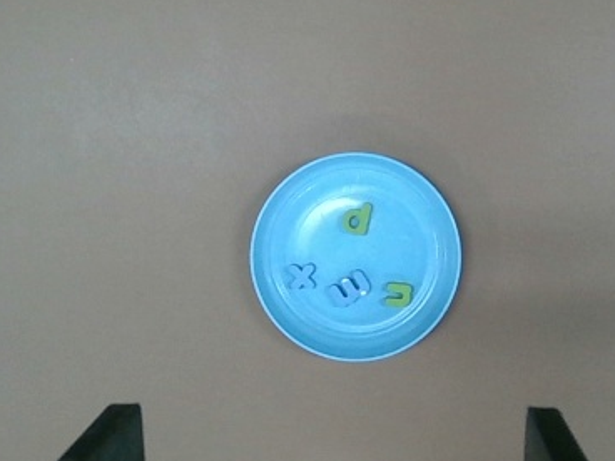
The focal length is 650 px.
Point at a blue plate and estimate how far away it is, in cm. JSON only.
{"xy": [310, 216], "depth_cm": 63.1}
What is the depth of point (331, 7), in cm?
62.4
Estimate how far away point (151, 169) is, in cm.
63.1
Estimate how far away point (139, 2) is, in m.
0.623
